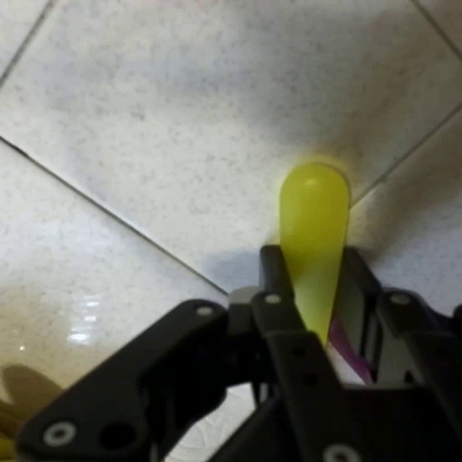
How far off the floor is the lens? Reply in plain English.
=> The camera is 138 mm above the floor.
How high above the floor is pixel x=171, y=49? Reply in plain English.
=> Measured up from the floor, pixel x=171, y=49 is at 0 mm.
